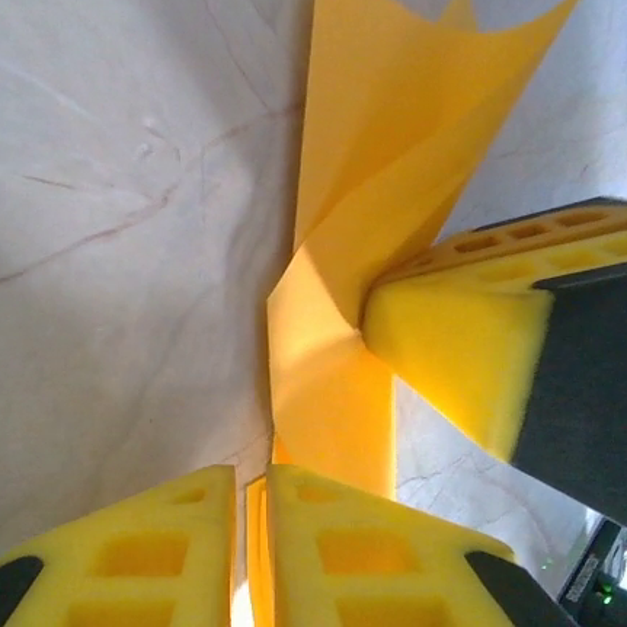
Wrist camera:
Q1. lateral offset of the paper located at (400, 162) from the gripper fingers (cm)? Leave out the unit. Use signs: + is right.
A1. +3.3

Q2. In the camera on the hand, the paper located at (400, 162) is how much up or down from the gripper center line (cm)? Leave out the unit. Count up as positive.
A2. +4.1

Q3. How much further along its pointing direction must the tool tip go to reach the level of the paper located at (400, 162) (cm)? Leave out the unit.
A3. 5.5

